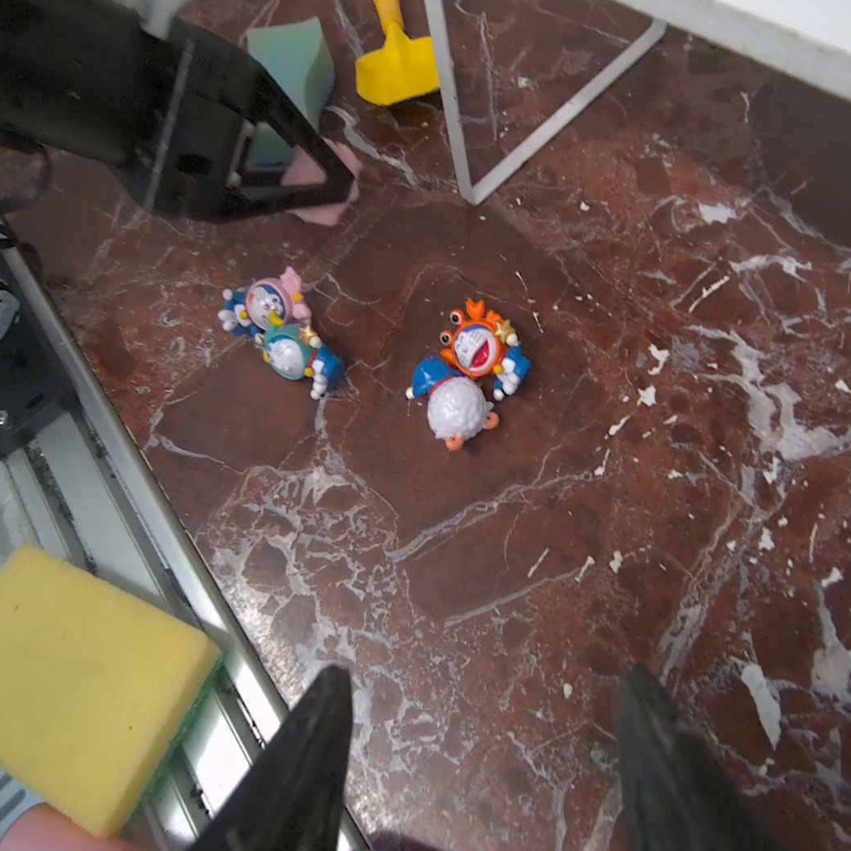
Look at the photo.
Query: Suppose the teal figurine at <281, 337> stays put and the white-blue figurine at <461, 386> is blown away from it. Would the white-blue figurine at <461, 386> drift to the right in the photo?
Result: yes
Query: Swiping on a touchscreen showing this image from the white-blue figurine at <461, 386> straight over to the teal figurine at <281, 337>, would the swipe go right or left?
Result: left
